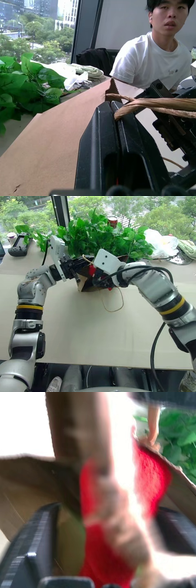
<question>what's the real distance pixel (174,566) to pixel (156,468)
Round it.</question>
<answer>approx. 4cm</answer>
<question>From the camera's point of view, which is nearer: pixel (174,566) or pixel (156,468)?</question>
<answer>pixel (174,566)</answer>
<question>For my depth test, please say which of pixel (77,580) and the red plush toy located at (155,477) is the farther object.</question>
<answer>the red plush toy located at (155,477)</answer>
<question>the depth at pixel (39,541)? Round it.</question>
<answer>approx. 6cm</answer>
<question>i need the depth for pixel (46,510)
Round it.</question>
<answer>approx. 8cm</answer>
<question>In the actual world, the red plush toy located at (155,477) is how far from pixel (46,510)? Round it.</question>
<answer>approx. 6cm</answer>
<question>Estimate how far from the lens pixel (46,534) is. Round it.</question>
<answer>approx. 7cm</answer>
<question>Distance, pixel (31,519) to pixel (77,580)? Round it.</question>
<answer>approx. 3cm</answer>
